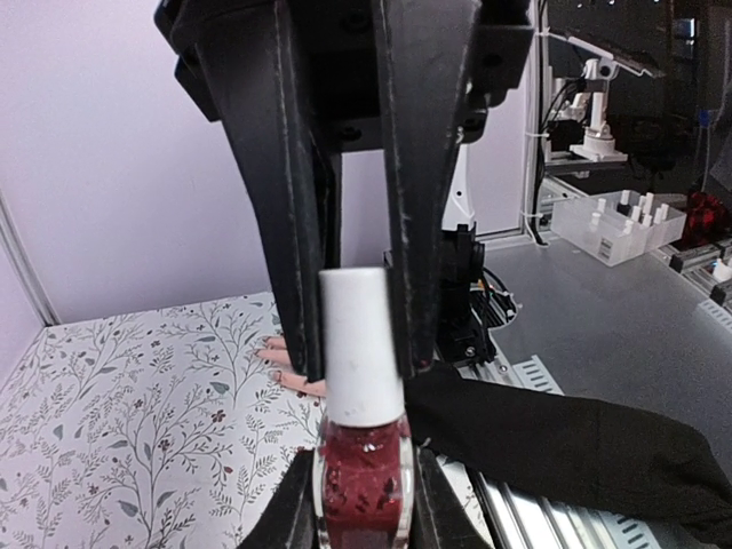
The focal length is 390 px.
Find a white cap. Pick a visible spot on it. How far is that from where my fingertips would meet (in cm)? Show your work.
Where the fingertips would meet: pixel (363, 467), depth ≈ 9.4 cm
White cap: pixel (364, 389), depth ≈ 7.1 cm
Forward = object depth - fingertip depth = 7.1 - 9.4 = -2.3 cm
Right of the fingertips ≈ 0.0 cm
Down from the fingertips ≈ -2.9 cm
Distance = √(forward² + right² + down²) = √((-2.3)² + 0.0² + (-2.9)²) = 3.7 cm
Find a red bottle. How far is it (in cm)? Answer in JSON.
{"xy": [364, 458], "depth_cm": 7.0}
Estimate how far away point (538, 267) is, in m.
0.619
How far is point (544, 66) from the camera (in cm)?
55.7
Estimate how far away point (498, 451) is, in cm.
31.2
